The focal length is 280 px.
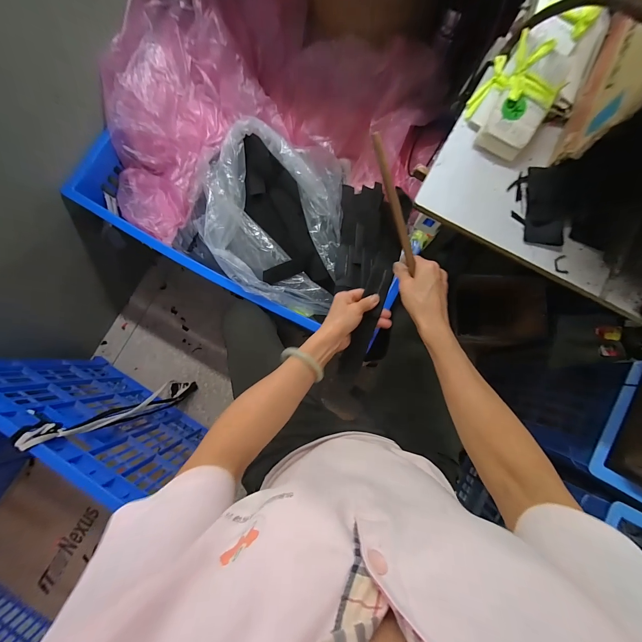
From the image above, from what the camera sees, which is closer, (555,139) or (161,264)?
(555,139)

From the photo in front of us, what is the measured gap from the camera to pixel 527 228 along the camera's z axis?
14.84 inches

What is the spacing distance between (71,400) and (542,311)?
1.272 meters

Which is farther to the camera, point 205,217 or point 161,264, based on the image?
point 161,264

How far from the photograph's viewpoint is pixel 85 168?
2.285 ft

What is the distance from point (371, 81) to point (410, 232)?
13.98 inches

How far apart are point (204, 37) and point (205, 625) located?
98.3 centimetres

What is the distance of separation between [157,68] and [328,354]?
0.802m

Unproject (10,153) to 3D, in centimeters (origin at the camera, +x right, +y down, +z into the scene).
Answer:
(-72.5, -39.2, 65.6)

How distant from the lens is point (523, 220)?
379 mm

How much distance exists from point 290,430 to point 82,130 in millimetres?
959

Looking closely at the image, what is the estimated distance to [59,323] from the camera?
90.3 centimetres

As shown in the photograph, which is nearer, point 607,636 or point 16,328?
point 607,636

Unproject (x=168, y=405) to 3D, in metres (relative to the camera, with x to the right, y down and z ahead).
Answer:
(-0.529, 0.292, 0.974)

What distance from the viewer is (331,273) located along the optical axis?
2.243 ft

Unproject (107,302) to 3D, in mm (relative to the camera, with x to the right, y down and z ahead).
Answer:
(-777, -68, 1024)

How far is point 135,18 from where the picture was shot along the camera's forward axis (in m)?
0.623

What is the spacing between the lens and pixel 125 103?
2.183 feet

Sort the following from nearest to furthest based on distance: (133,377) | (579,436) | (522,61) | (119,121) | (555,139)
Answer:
(522,61) → (555,139) → (579,436) → (119,121) → (133,377)

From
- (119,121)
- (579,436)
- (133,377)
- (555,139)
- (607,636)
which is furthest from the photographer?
(133,377)

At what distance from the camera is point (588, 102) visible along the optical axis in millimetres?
354

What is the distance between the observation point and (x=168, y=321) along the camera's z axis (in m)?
1.059

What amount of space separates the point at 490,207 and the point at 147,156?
81.6cm
